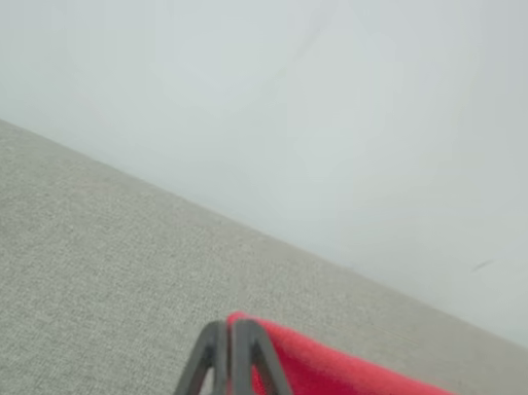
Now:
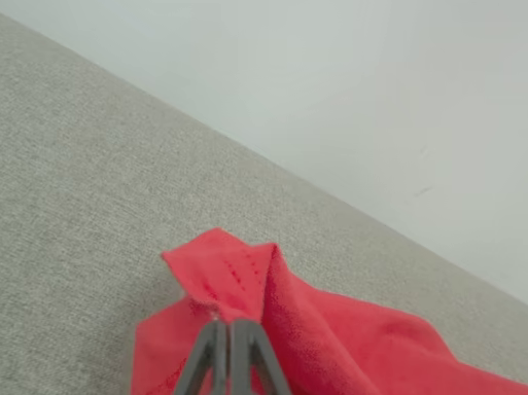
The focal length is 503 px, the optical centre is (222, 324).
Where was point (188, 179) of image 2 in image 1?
[241, 311]
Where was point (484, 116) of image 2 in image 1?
out of view
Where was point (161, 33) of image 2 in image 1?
[206, 136]
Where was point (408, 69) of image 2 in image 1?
[458, 149]
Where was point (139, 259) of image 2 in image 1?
out of view
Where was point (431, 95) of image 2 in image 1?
[485, 171]
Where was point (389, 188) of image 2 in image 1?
[448, 264]
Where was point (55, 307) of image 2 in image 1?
out of view
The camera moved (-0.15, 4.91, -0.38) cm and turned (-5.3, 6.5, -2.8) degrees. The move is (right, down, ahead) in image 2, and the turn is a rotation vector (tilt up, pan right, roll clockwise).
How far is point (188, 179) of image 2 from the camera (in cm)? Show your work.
Match in image 1: (241, 311)
Lens distortion: small
Corrected for the turn = (241, 311) rotated by (5.3, -6.5, 2.8) degrees = (186, 264)
Disparity in y = 264 - 179 = 85 px
Pixels from centre = 264 - 324 = -60 px
Depth = (focal length * move down - pixels from centre * move ahead) / disparity = (503 * 4.91 - (-60) * (-0.38)) / 85 = (2469.73 - 22.8) / 85 = 2446.93 / 85 = 28.8 cm
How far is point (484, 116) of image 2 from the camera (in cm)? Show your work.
Match in image 1: out of view, so can't triangulate
Depth ≈ 51.0 cm
